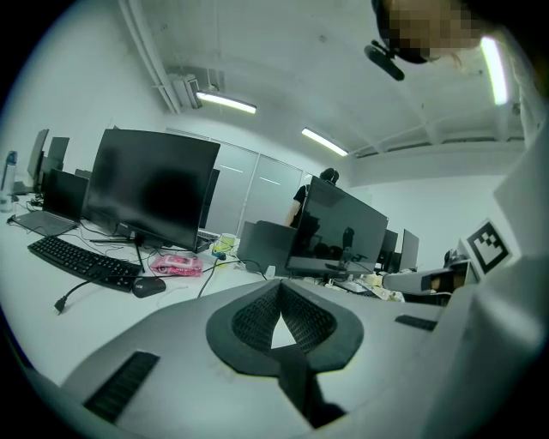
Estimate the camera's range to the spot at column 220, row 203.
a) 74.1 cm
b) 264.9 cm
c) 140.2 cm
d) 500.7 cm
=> b) 264.9 cm
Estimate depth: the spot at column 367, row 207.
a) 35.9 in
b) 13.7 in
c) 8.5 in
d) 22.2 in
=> d) 22.2 in
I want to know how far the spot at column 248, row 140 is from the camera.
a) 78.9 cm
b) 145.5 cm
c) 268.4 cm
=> c) 268.4 cm
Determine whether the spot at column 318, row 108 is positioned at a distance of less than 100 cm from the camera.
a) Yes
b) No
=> b) No
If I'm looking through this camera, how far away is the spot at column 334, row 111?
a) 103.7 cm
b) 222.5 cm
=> b) 222.5 cm
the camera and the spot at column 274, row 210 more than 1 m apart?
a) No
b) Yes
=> b) Yes
